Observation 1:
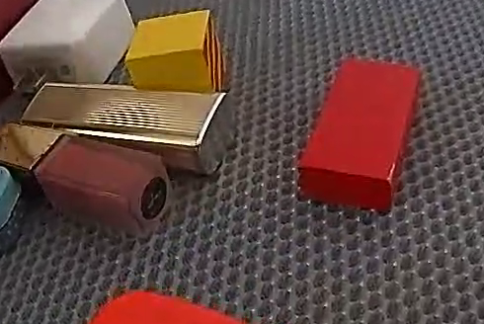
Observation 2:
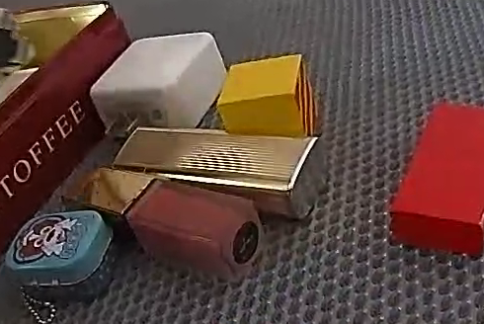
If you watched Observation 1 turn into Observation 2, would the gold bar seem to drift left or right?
right
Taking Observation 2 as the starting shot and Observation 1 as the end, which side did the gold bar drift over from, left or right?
right
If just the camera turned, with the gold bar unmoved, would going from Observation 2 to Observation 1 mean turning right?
yes
